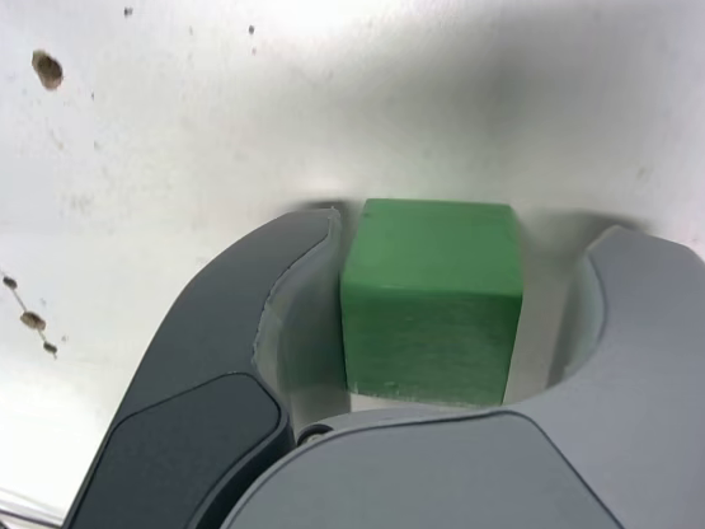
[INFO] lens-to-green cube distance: 11.0 centimeters.
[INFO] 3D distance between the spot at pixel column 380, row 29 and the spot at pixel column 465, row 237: 5.4 centimeters.
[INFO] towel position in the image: No towel in view.
